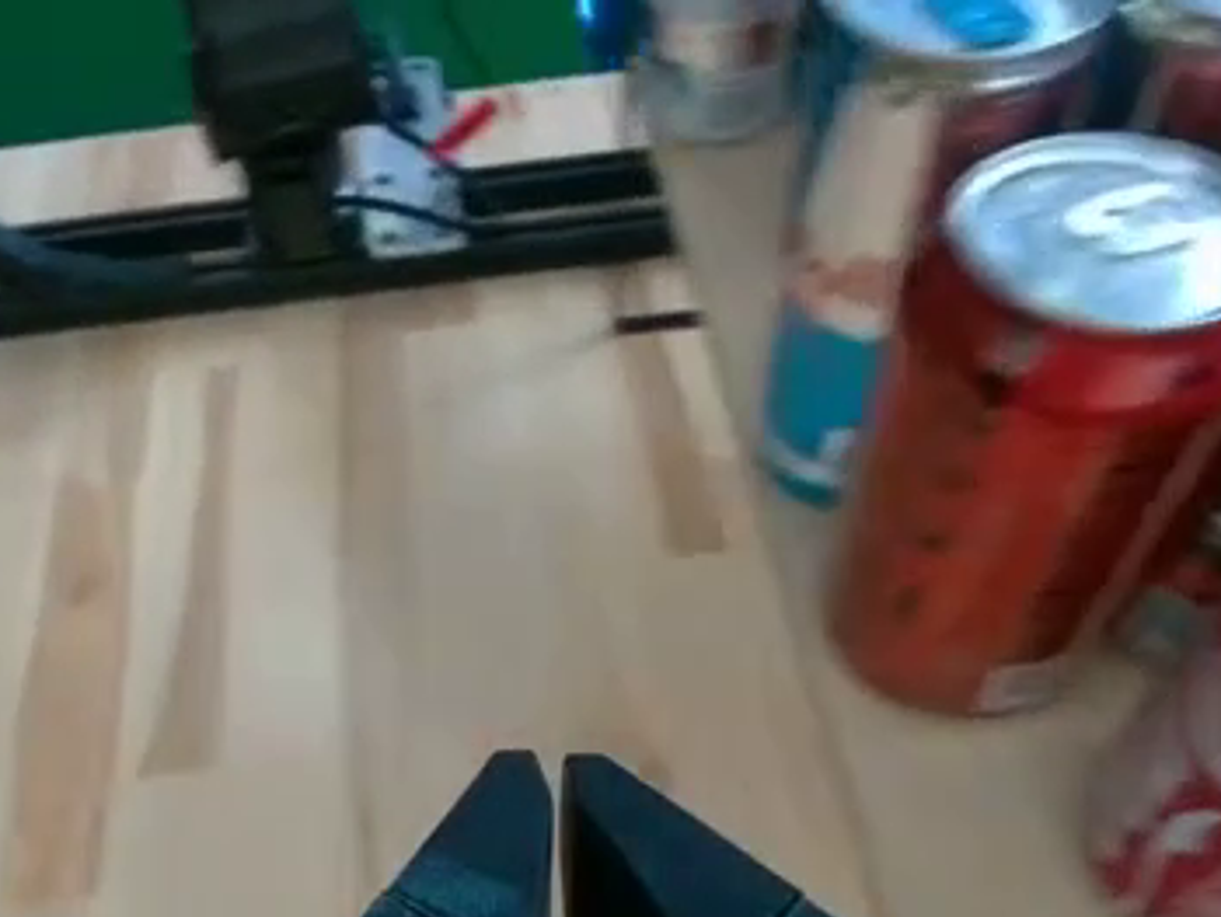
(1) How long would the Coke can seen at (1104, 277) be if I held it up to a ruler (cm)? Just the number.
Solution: 13
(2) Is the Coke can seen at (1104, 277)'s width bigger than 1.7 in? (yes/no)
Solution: yes
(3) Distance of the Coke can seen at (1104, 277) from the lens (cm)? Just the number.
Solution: 19
